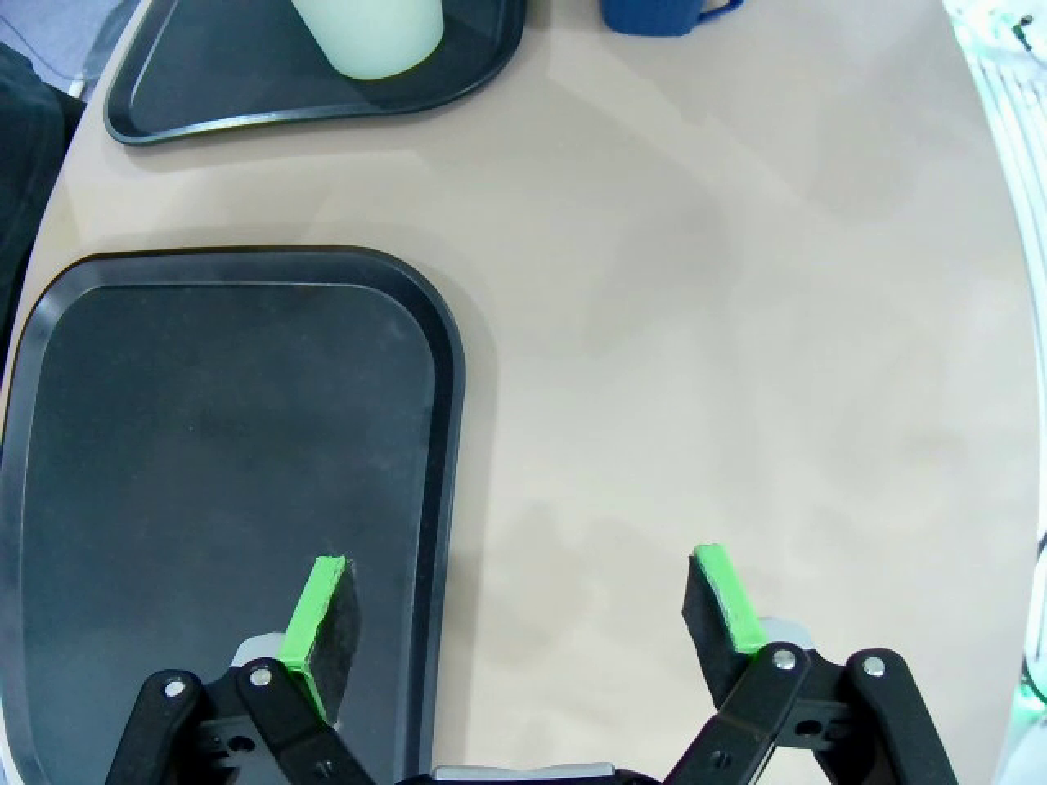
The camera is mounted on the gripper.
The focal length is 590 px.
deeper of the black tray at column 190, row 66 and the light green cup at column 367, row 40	The black tray
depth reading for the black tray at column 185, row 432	0.25 metres
